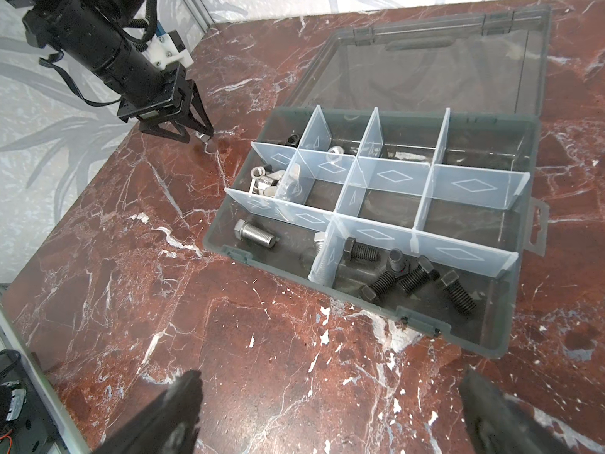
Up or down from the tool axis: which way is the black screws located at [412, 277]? down
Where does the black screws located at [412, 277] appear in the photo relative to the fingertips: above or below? Above.
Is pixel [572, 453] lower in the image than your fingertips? Yes.
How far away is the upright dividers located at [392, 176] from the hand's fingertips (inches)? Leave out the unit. 8.6
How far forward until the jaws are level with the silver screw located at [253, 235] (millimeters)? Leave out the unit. 221
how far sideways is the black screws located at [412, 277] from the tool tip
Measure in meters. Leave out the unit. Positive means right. +0.080
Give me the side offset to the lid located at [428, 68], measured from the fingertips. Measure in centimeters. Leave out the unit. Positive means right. +14.2
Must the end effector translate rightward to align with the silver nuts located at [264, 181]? No.
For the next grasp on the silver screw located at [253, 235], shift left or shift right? left
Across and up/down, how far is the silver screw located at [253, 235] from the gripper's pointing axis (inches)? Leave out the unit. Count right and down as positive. [-3.4, +2.2]
